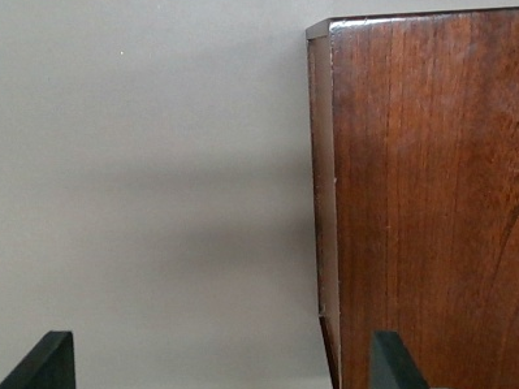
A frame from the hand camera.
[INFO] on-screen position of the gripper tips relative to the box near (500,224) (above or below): Below.
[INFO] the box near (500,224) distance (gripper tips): 27.9 cm.
